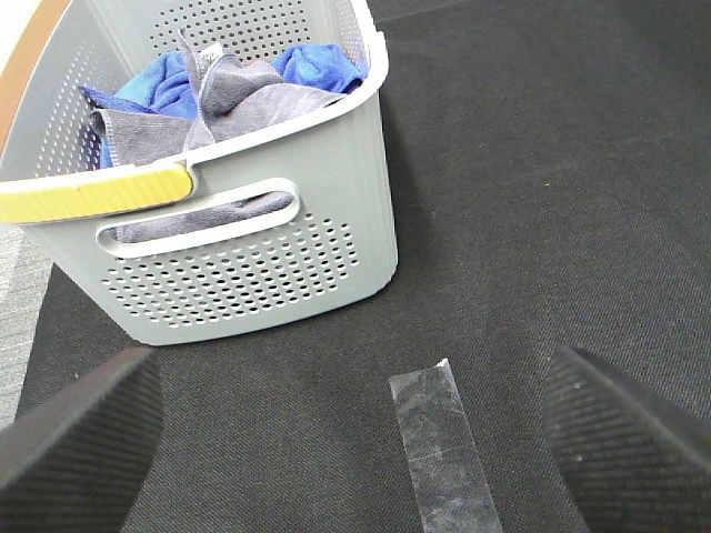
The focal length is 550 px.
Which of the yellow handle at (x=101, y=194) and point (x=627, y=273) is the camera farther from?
point (x=627, y=273)

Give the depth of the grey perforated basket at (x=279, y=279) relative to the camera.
~38.4 centimeters

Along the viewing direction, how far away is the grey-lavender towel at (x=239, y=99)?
~45.9 centimeters

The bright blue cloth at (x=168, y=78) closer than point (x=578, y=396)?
no

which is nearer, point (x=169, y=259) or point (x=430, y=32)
point (x=169, y=259)

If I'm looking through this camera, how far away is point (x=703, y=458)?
~7.6 centimeters

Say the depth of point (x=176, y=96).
~54.4 centimeters

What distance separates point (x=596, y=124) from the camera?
~52.6 centimeters

